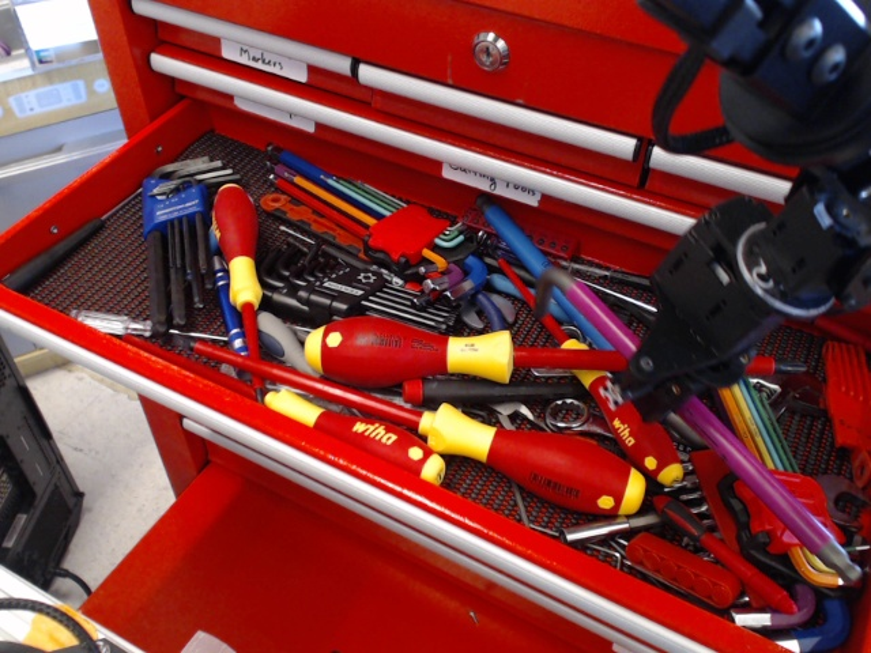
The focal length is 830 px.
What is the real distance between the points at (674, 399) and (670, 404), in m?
0.005
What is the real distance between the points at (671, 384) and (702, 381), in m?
0.013
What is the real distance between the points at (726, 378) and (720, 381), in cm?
0.3
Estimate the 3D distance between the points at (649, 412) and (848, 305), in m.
0.105
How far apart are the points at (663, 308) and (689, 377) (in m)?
0.031
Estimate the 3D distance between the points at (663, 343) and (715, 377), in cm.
5.4
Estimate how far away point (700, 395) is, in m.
0.378
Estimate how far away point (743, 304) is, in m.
0.306
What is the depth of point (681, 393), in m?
0.340
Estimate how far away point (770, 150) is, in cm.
19.8
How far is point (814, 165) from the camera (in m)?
0.194
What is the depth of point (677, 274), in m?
0.330
